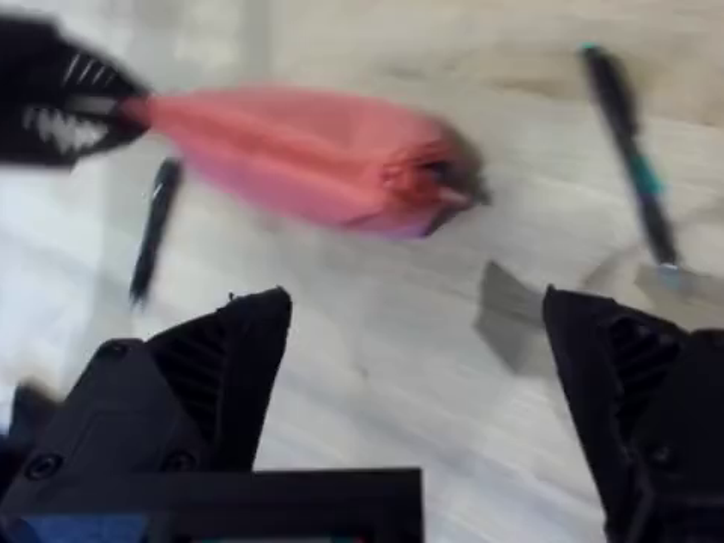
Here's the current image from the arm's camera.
Question: Which is nearer in depth, the spot at column 383, row 70 or the spot at column 435, row 130?
Answer: the spot at column 435, row 130

Question: Let me check the distance from the spot at column 344, row 382 to the spot at column 439, row 516.
Answer: 113 mm

Question: Which is the closer of the two, the spot at column 344, row 382 or the spot at column 702, row 234?
Answer: the spot at column 702, row 234

Question: Where along the depth axis is the spot at column 439, row 516, counting from the camera?
Answer: 373 mm

Question: Estimate the camera's range to the spot at column 98, row 33.
Answer: 524 mm

